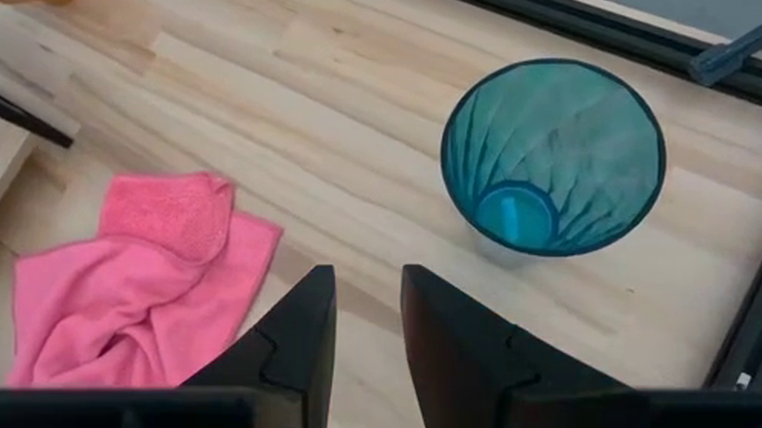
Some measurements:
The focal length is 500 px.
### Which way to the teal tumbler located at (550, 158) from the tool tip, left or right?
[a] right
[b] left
a

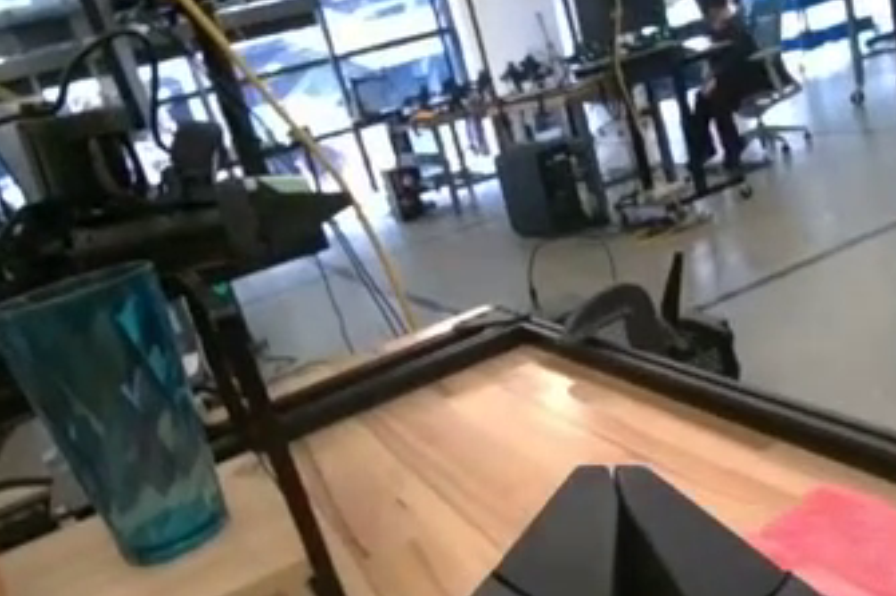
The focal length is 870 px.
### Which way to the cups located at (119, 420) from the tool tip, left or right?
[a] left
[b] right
a

